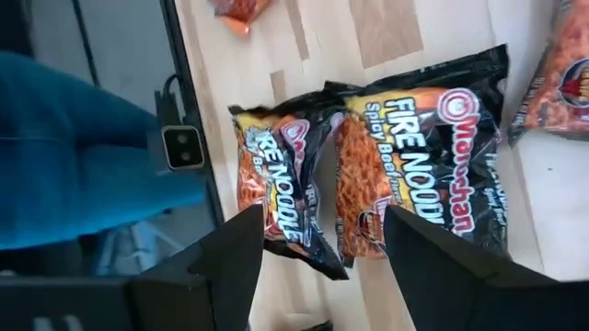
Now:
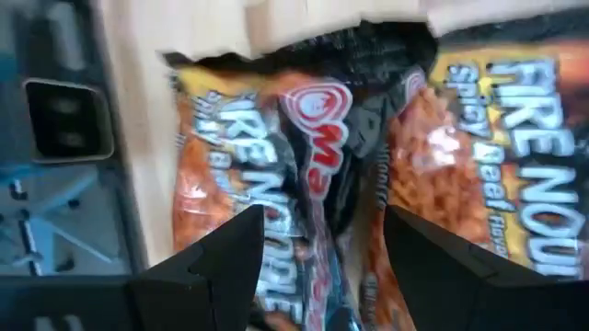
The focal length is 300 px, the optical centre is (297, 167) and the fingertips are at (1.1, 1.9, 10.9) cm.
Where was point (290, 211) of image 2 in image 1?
[292, 183]
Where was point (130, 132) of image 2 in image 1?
[212, 150]
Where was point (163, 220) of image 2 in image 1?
[232, 196]
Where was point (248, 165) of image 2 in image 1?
[270, 163]
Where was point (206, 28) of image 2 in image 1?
[251, 91]
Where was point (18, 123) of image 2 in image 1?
[164, 150]
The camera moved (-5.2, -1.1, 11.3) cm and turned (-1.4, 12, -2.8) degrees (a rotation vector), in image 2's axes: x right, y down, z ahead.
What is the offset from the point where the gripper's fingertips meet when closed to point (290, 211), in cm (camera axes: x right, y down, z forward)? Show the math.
Same point in image 1: (292, 183)
Lens distortion: small
Corrected for the turn = (292, 183) rotated by (1.4, -12, 2.8) degrees = (227, 174)
Parallax in x = 227 − 290 = -63 px
Pixels from centre = 227 − 297 = -70 px
Depth = (focal length × move right − pixels from centre × move ahead) / parallax = (300 × (-5.2) − (-70) × 11.3) / (-63) = (-1560 − (-791)) / (-63) = -769 / (-63) = 12.2 cm
Right of the camera = (x − centre x) × depth / focal length = (290 − 297) × 12.2 / 300 = -0.3 cm
Down from the camera = (y − centre y) × depth / focal length = (211 − 167) × 12.2 / 300 = 1.8 cm
From the fingertips = (right, down, depth) − fingertips = (-0.3, 1.8, 12.2) − (1.1, 1.9, 10.9) = (-1.4, -0.1, 1.3) cm
Between the fingers? maybe
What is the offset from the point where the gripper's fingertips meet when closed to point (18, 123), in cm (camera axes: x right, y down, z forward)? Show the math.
Same point in image 1: (164, 150)
Lens distortion: small
Corrected for the turn = (164, 150) rotated by (1.4, -12, 2.8) degrees = (81, 131)
Parallax in x = 81 − 18 = 63 px
Pixels from centre = 81 − 297 = -216 px
Depth = (focal length × move right − pixels from centre × move ahead) / parallax = (300 × (-5.2) − (-216) × 11.3) / 63 = (-1560 − (-2440.8)) / 63 = 880.8 / 63 = 14.0 cm
Right of the camera ≈ -13.2 cm
Down from the camera ≈ -2.1 cm
From the fingertips = (right, down, depth) − fingertips = (-13.2, -2.1, 14.0) − (1.1, 1.9, 10.9) = (-14.3, -4.0, 3.1) cm
Between the fingers? no
